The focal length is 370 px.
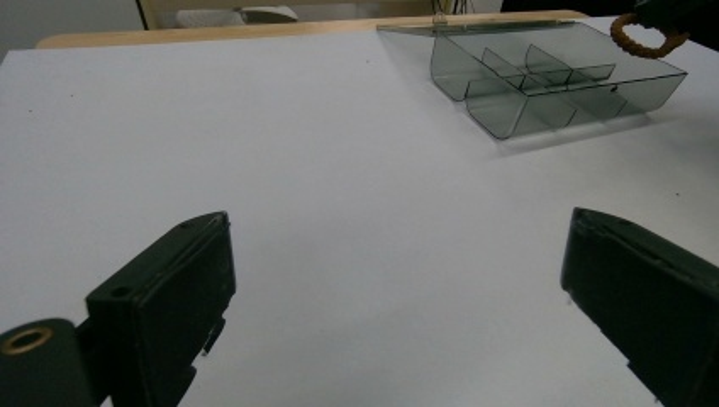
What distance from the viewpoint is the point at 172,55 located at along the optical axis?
346 mm

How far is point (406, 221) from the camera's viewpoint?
21.9 cm

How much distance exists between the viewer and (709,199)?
26.0 centimetres

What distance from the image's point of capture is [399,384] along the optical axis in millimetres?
152

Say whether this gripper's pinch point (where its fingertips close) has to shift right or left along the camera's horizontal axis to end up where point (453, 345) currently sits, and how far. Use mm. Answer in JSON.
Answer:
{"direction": "right", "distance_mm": 33}

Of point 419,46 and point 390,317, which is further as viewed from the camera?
point 419,46

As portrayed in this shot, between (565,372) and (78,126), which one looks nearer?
(565,372)

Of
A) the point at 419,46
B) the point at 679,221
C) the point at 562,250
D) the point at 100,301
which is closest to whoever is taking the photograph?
the point at 100,301

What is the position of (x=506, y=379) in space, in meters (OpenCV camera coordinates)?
(0.063, 0.075, 0.157)

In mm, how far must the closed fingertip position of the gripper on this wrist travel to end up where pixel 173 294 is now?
65

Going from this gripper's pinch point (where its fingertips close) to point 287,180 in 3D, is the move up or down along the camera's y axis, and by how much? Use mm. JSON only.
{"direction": "up", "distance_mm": 22}

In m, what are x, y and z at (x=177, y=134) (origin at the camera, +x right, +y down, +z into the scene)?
(-0.129, -0.049, 0.259)

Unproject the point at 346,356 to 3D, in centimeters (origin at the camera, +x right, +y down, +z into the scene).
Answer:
(-0.6, 6.6, 15.9)

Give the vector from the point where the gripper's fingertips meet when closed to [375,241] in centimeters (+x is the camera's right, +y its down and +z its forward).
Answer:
(-0.1, 1.4, 9.2)

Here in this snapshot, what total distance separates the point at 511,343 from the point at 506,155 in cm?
15.3

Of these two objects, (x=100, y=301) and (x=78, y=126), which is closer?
(x=100, y=301)

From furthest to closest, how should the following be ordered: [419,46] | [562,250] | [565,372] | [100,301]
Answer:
[419,46], [562,250], [565,372], [100,301]

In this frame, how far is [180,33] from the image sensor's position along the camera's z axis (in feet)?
1.41

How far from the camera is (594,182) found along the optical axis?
26.3 cm

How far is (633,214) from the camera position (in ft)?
0.79

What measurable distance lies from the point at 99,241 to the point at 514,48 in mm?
391

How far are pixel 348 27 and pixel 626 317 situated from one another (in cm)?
48.7

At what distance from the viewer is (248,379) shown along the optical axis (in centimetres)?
14.9

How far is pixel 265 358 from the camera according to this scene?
0.509ft

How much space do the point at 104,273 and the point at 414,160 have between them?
195 millimetres

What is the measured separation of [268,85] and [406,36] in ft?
0.65

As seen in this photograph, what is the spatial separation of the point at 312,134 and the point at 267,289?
0.13m
